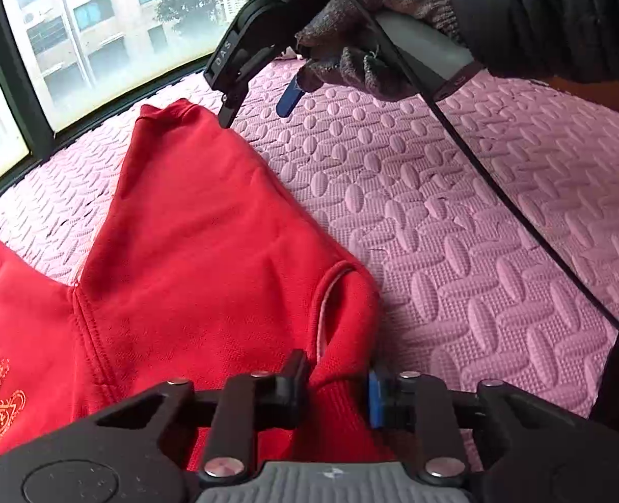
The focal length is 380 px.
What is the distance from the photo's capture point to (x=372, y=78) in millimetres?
215

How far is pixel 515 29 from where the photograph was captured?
159mm

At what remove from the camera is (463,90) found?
0.395 meters

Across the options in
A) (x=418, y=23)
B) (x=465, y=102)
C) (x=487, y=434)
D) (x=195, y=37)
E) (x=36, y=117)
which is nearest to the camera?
(x=487, y=434)

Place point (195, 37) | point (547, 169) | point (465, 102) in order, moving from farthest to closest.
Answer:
point (195, 37), point (465, 102), point (547, 169)

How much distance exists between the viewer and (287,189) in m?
0.287

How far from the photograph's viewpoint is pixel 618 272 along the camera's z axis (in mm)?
178

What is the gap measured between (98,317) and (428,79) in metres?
0.247

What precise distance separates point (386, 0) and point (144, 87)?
0.618 metres

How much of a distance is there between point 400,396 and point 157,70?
0.781 m

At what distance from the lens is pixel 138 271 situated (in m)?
0.246

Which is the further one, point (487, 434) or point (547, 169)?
point (547, 169)

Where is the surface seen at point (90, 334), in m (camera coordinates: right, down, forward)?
(-0.134, 0.048, 0.199)

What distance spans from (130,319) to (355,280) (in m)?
0.136

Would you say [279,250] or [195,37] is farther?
[195,37]

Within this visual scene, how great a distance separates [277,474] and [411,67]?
217 millimetres

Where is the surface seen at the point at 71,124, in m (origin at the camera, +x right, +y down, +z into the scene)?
(-0.456, -0.245, 0.589)

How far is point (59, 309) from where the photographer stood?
8.79 inches

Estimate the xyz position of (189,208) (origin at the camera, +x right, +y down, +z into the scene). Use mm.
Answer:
(-98, -35, 295)

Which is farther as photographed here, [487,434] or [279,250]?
[279,250]

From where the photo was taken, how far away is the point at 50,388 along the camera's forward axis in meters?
0.188

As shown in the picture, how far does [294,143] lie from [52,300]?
258 mm

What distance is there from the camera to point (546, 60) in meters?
0.166
